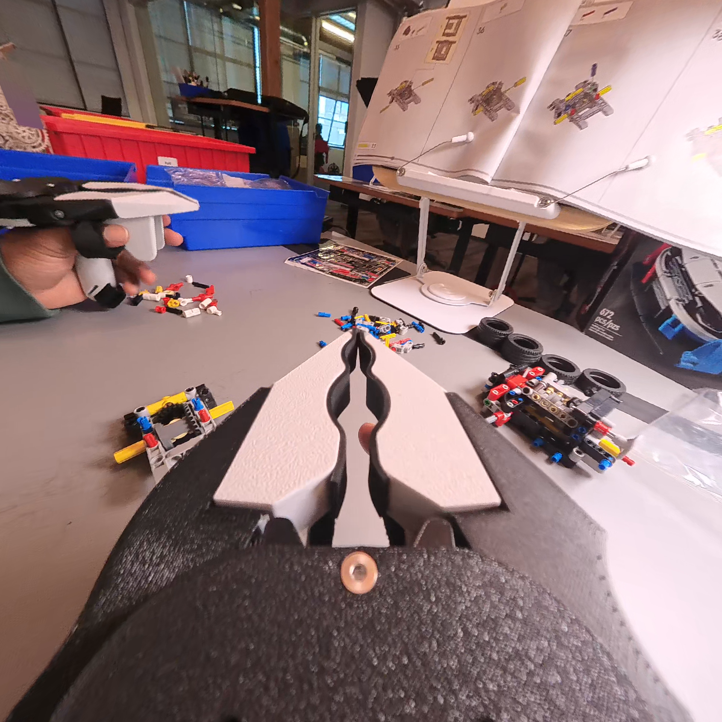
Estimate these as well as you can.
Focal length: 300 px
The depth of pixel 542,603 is 0.046 metres.
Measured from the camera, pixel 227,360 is 0.295 metres away.
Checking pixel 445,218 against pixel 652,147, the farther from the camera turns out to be pixel 445,218.
